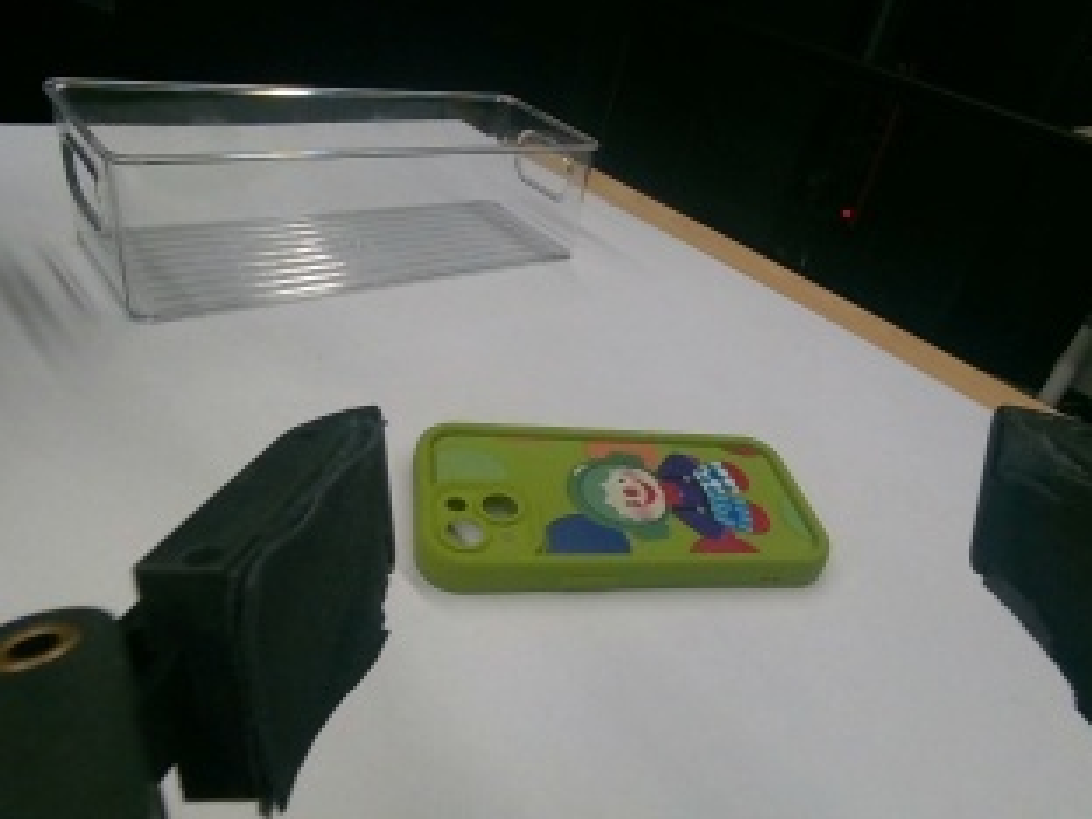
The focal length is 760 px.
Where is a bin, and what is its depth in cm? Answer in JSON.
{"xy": [313, 190], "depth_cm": 35.0}
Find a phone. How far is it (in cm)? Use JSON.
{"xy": [617, 505], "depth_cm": 27.8}
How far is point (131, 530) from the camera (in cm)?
23.4
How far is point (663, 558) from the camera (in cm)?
26.1
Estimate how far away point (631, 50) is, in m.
1.57
